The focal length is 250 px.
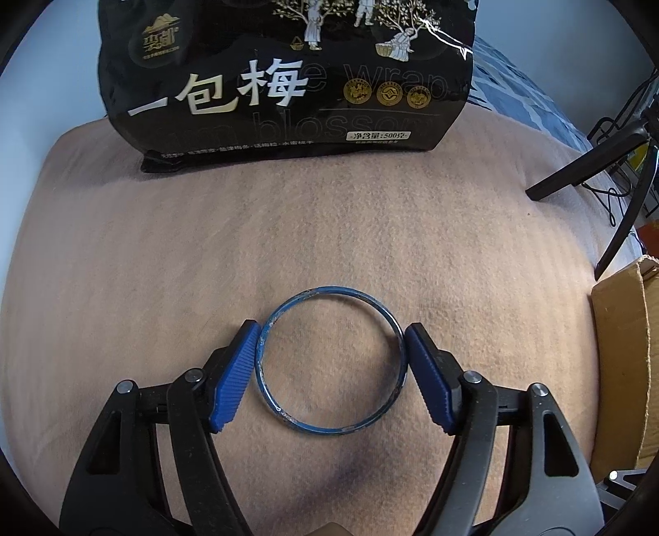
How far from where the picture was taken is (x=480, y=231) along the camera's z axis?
0.492 ft

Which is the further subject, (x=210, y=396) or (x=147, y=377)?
(x=147, y=377)

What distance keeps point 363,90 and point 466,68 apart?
0.075 meters

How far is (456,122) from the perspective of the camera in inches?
8.02

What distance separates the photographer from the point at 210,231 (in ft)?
0.446

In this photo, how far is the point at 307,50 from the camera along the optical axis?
0.103 meters

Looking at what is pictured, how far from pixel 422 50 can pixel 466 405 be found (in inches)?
6.97

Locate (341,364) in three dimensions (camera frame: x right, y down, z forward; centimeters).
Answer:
(0.5, 4.9, 11.2)

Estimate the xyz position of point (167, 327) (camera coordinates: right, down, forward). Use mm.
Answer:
(-86, 36, 111)

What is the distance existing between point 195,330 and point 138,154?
169 mm

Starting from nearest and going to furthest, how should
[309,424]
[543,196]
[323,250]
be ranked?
[309,424] → [323,250] → [543,196]

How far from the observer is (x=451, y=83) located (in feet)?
0.399

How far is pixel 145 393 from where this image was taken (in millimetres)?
63

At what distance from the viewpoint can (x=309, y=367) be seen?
111mm

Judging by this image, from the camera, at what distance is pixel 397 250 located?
13.9cm

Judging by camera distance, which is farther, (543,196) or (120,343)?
(543,196)

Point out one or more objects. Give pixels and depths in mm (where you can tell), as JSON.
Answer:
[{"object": "black snack bag", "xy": [288, 82], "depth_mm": 116}, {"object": "tan fleece blanket", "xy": [164, 248], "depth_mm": 129}, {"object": "blue bangle", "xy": [267, 331]}]

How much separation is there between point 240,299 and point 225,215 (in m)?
0.054
